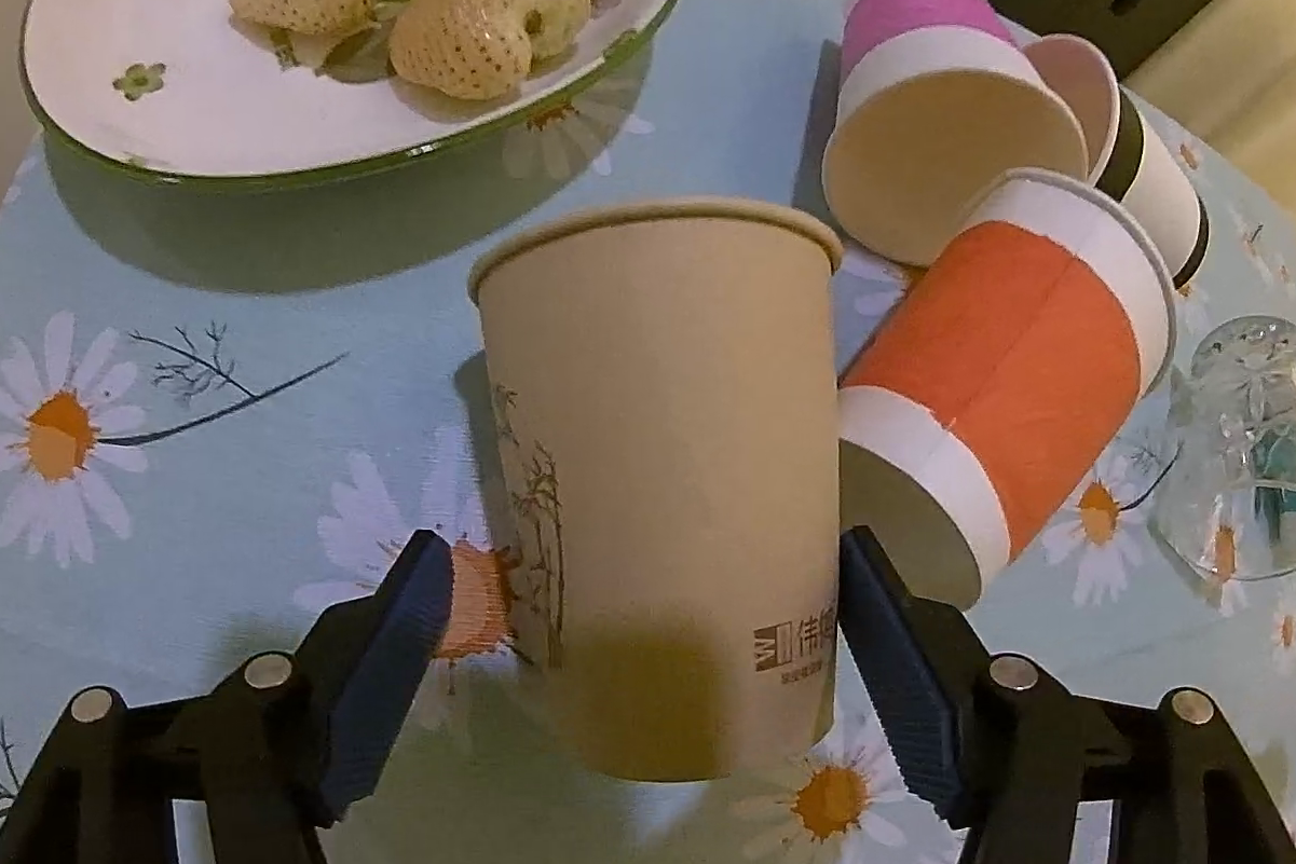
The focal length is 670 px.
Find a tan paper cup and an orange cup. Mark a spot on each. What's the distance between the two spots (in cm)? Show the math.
Tan paper cup: at (659, 357), depth ≈ 9.3 cm
Orange cup: at (1013, 362), depth ≈ 11.8 cm
Offset in the image plane ≈ 7.0 cm
Depth offset = 11.8 - 9.3 = 2.5 cm
Total distance = √(offset in the image plane² + depth offset²) = √(7.0² + 2.5²) = 7.4 cm
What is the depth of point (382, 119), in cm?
15.3
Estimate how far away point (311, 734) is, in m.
0.064
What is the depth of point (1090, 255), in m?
0.125
